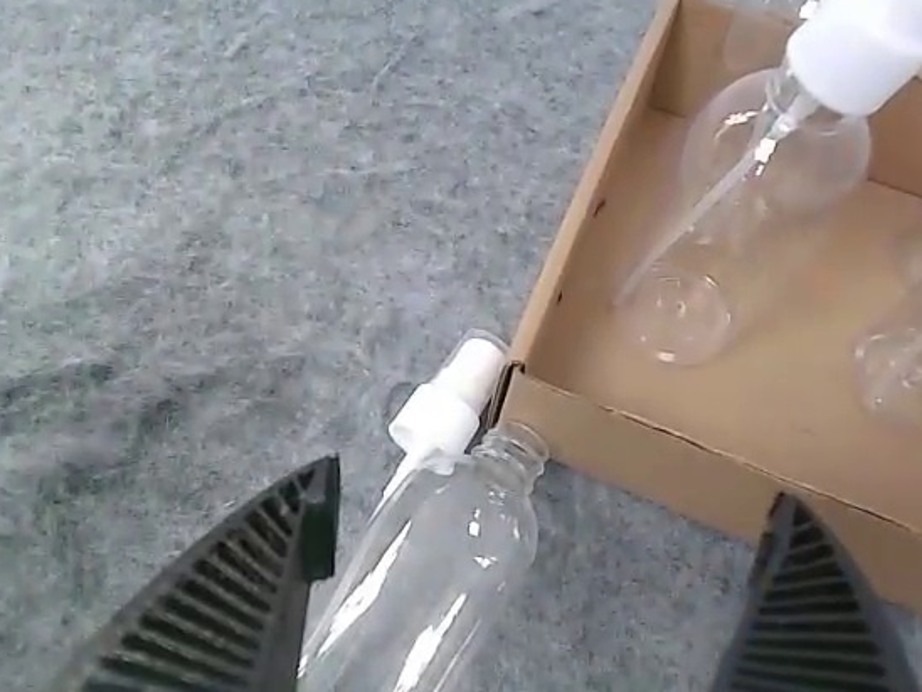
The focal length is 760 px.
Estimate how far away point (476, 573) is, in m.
0.21
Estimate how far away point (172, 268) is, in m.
0.26
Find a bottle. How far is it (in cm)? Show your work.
Location: (446, 549)
Edges: (352, 557), (480, 639)
Span in the image = sqrt((480 - 352)^2 + (639 - 557)^2) = 152 px
Actual span ≈ 4.2 cm
Distance from the camera = focal length * actual span / span in the image = 760 * 4.2 / 152 = 21.0 cm
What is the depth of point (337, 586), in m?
0.22
